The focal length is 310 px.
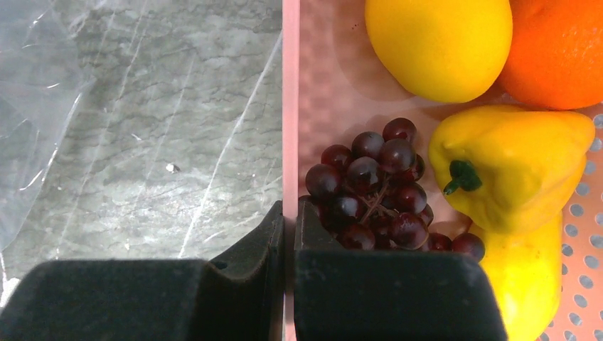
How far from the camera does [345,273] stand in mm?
33

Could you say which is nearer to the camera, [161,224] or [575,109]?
[575,109]

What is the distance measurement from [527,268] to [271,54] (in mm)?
192

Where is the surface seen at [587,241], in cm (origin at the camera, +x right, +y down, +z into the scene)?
(16.1, 4.1, 17.5)

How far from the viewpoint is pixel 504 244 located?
0.165 metres

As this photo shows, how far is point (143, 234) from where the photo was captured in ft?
0.720

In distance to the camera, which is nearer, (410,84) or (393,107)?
(410,84)

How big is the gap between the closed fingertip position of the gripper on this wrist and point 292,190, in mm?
34

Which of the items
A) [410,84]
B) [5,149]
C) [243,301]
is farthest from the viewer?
[5,149]

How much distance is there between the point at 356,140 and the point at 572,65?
0.102 metres

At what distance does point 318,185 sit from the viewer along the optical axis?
163mm

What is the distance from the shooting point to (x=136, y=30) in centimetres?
18.6

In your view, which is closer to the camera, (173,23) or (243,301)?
(243,301)

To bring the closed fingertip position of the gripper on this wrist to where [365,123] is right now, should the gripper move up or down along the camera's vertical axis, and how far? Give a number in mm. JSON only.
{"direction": "up", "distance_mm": 46}

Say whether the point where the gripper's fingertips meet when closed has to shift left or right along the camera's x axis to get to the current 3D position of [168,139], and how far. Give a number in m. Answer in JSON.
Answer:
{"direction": "left", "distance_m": 0.086}

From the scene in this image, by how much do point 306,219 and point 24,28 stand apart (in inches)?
8.11

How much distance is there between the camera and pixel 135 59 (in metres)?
0.190

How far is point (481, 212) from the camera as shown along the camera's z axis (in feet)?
0.542

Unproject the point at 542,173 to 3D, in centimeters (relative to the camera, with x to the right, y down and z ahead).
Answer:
(10.5, 0.2, 13.6)

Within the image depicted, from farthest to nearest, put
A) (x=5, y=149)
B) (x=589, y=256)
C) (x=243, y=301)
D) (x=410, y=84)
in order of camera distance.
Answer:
(x=5, y=149) > (x=589, y=256) > (x=410, y=84) > (x=243, y=301)

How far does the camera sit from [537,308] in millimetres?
162

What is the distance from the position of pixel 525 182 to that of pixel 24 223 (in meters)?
0.303

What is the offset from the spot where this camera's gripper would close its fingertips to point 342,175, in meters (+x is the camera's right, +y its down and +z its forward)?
(0.025, -0.015, 0.019)

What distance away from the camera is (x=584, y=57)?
132 millimetres

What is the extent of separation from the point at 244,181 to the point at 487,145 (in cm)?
14.9

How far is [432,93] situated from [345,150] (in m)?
0.053

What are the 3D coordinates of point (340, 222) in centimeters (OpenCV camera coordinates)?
(1.7, 2.8, 16.1)
